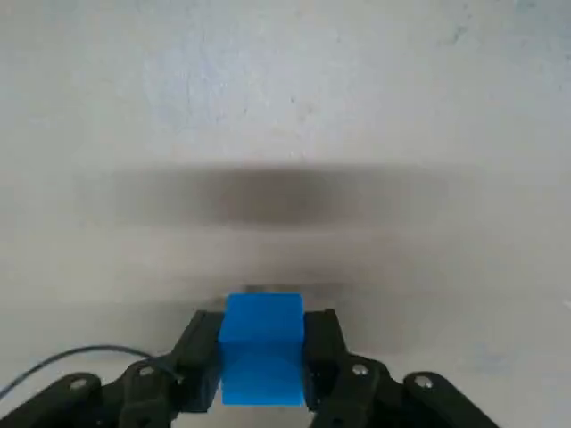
Query: Okay, the point at <128, 46> versus the blue magnetic block @ <260, 349>: which one's closer to the camera?
Result: The blue magnetic block @ <260, 349> is the nearer one.
Query: Quick one: depth of the point at <47, 267>? Answer in millimeters.
Result: The depth is 181mm.
Query: If you measured from the camera, would the point at <5, 187> or the point at <141, 375> be closer?
Result: The point at <141, 375>, by the look of it.
Query: what is distance of the point at <194, 279> to the camera
Answer in millimeters.
Result: About 184mm from the camera.
Query: Figure out the depth difference between the point at <505, 358> and the closer point at <282, 127>
Answer in millimeters.
Result: Depth difference is 30mm.
Query: Please estimate how far the point at <47, 267> lies from the blue magnetic block @ <260, 349>. Answer in millimeters.
Result: I'd say 133mm.
